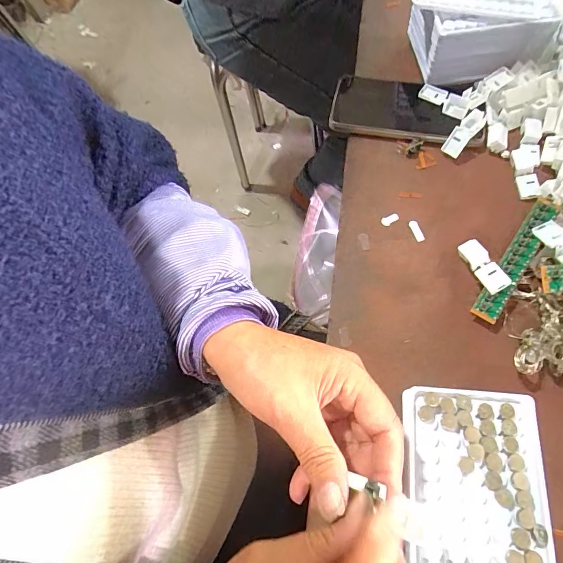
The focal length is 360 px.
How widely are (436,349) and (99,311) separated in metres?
0.251

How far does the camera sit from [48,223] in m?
0.194

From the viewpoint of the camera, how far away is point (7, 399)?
0.598 ft

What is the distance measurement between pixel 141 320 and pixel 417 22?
1.433 feet

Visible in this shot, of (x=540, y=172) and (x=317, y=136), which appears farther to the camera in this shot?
(x=317, y=136)

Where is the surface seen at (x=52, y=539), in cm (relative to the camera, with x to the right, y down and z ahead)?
(-12.2, 14.1, 20.6)

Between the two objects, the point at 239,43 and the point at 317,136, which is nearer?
the point at 239,43

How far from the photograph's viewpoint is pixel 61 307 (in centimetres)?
20.0

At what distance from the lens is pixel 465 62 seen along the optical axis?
38.7 cm

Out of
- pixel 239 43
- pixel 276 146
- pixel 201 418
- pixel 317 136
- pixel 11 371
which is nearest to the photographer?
pixel 11 371

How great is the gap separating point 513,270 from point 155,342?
29.2cm

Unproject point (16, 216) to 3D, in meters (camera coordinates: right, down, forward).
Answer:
(-0.119, -0.029, 0.184)

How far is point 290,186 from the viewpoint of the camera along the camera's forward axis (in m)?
1.287

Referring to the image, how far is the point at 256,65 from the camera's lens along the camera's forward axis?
0.782 m

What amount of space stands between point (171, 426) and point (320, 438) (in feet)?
0.448

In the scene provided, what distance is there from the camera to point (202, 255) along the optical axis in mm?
280

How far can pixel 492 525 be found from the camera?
8.68 inches

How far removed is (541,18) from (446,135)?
160 millimetres

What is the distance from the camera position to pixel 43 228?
192 mm

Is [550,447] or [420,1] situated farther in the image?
[420,1]

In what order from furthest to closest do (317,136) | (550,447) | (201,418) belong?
1. (317,136)
2. (201,418)
3. (550,447)

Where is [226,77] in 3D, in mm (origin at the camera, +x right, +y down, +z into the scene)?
(-125, -511, 953)

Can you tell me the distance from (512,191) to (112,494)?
0.432m
